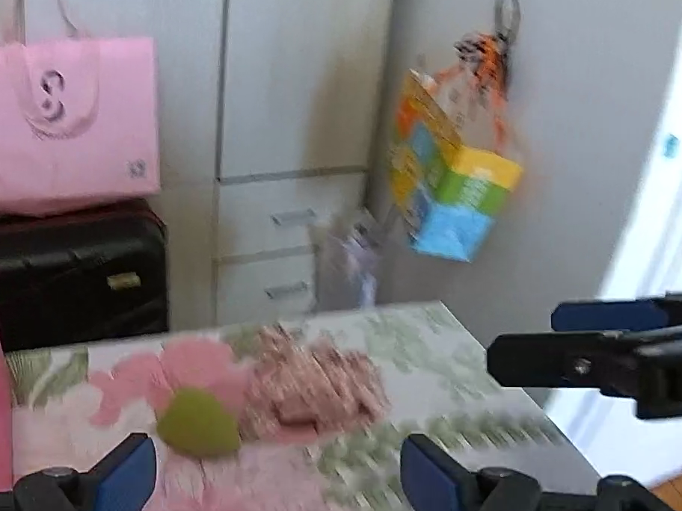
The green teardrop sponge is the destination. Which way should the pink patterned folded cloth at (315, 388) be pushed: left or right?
left
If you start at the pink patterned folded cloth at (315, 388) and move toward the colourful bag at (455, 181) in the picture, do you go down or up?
up
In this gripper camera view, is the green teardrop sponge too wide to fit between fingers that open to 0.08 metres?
no
